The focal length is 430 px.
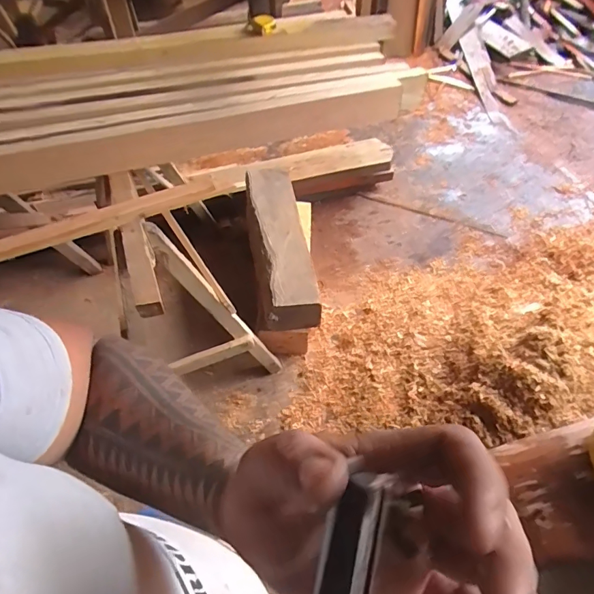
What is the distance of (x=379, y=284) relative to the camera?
195.5 cm

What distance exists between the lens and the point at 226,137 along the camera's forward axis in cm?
116.8

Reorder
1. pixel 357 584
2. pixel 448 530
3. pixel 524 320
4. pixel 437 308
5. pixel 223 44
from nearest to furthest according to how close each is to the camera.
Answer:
pixel 357 584 < pixel 448 530 < pixel 223 44 < pixel 524 320 < pixel 437 308

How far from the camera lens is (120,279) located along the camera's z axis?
1149mm

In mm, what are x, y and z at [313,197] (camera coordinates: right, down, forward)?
(82, -512, 2206)

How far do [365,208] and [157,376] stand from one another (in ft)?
6.731

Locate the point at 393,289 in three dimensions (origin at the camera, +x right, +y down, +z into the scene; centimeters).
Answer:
(43.2, -3.5, 192.7)

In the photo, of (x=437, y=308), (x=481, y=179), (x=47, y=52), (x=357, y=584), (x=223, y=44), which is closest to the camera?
(x=357, y=584)

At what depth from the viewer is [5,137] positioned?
1.033 m

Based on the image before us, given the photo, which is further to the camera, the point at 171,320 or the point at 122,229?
the point at 171,320

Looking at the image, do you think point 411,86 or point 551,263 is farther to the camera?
point 551,263

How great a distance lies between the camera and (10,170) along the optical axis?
103.4 centimetres

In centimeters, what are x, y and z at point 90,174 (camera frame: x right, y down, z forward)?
(-52.4, -31.3, 109.3)

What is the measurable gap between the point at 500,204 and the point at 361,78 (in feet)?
4.427

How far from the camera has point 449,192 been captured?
94.76 inches

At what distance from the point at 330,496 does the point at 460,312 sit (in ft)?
5.853

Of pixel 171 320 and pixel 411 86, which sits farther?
pixel 171 320

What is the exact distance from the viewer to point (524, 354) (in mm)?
1423

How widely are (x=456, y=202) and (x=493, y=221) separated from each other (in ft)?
0.716

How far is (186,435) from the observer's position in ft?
0.966

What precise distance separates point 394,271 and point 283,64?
3.373ft

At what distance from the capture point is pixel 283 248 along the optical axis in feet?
5.488

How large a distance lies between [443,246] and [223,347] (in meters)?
1.223
